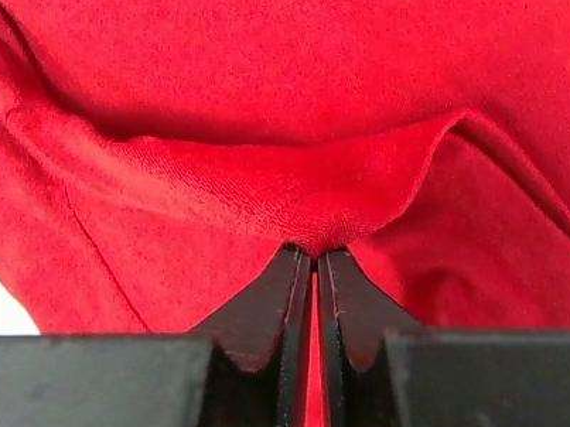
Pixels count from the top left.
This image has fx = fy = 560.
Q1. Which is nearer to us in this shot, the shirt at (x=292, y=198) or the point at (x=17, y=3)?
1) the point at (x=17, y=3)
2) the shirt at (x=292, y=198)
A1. 2)

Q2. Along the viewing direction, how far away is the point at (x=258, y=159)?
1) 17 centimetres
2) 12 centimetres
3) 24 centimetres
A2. 1)

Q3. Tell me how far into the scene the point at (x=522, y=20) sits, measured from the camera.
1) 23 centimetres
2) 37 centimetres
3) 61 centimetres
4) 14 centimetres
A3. 4)

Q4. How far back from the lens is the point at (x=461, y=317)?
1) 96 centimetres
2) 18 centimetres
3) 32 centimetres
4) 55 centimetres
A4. 2)

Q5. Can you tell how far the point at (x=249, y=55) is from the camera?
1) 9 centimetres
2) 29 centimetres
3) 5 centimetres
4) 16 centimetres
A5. 4)

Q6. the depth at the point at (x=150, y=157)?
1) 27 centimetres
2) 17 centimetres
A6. 2)

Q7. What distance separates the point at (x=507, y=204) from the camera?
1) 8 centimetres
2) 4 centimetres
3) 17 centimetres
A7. 3)

